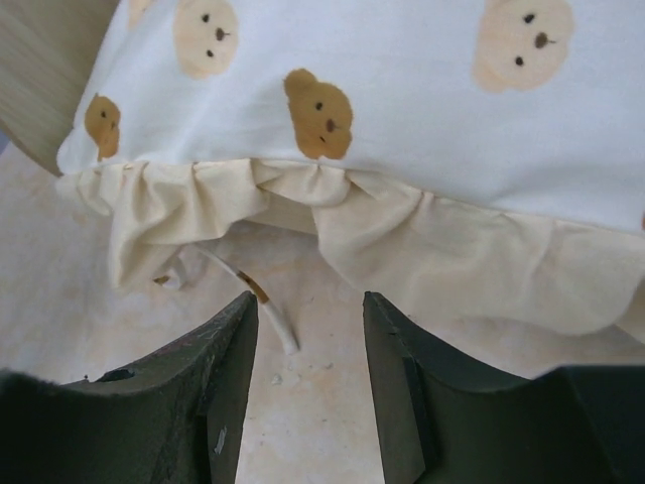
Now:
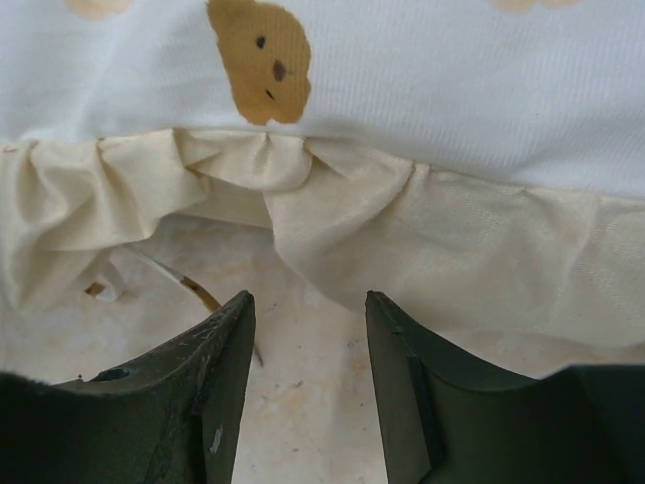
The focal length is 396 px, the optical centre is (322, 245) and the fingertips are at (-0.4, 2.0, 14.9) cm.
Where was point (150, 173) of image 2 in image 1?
[229, 189]
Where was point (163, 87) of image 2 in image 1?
[246, 130]
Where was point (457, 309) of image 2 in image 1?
[452, 300]
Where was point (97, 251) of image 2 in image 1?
[179, 246]
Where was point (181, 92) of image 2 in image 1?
[259, 134]
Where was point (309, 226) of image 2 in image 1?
[346, 233]
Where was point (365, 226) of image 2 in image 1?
[387, 234]
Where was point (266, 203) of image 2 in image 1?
[313, 214]
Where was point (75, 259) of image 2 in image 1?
[161, 251]
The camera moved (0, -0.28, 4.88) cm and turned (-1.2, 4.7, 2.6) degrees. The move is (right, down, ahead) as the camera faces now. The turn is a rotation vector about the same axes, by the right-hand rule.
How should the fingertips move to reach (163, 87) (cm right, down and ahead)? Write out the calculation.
Match in image 1: (246, 130)
Lens distortion: small
Corrected for the turn = (246, 130) rotated by (1.2, -4.7, -2.6) degrees = (206, 123)
Shift in x = 206 − 163 = 43 px
Pixels from centre = 206 − 322 = -116 px
Depth = (focal length × move right − pixels from centre × move ahead) / shift = (396 × 0 − (-116) × 4.88) / 43 = (0 − (-566.08)) / 43 = 566.08 / 43 = 13.2 cm
Right of the camera = (x − centre x) × depth / focal length = (163 − 322) × 13.2 / 396 = -5.3 cm
Down from the camera = (y − centre y) × depth / focal length = (87 − 245) × 13.2 / 396 = -5.3 cm
From the fingertips = (right, down, depth) − fingertips = (-5.3, -5.3, 13.2) − (-0.4, 2.0, 14.9) = (-4.9, -7.3, -1.7) cm
Would the fingertips close on that exact spot? no
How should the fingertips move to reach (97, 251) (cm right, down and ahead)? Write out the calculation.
Match in image 1: (179, 246)
Lens distortion: small
Corrected for the turn = (179, 246) rotated by (1.2, -4.7, -2.6) degrees = (141, 245)
Shift in x = 141 − 97 = 44 px
Pixels from centre = 141 − 322 = -181 px
Depth = (focal length × move right − pixels from centre × move ahead) / shift = (396 × 0 − (-181) × 4.88) / 44 = (0 − (-883.28)) / 44 = 883.28 / 44 = 20.1 cm
Right of the camera = (x − centre x) × depth / focal length = (97 − 322) × 20.1 / 396 = -11.4 cm
Down from the camera = (y − centre y) × depth / focal length = (251 − 245) × 20.1 / 396 = 0.3 cm
From the fingertips = (right, down, depth) − fingertips = (-11.4, 0.3, 20.1) − (-0.4, 2.0, 14.9) = (-11.0, -1.7, 5.2) cm
Would the fingertips close on that exact spot? no
